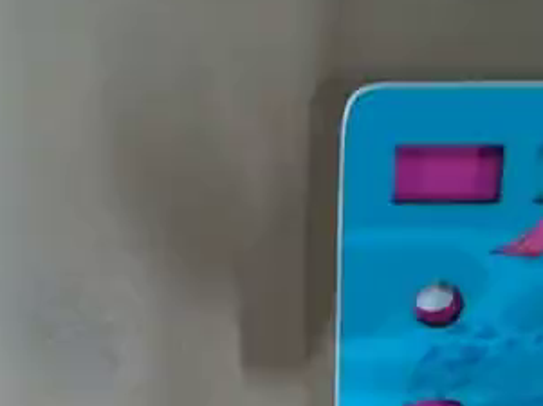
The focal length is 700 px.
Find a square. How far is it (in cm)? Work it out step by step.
Location: (432, 172)
Edge pixels: (395, 174), (500, 174)
Size in pixels = 500 - 395 = 105 px
Actual size ~ 2.4 cm
Distance from the camera = focal length * actual size / size in pixels = 700 * 2.4 / 105 = 16.0 cm
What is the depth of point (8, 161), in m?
0.171
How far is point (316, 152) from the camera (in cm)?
16.7
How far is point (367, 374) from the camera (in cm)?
18.0
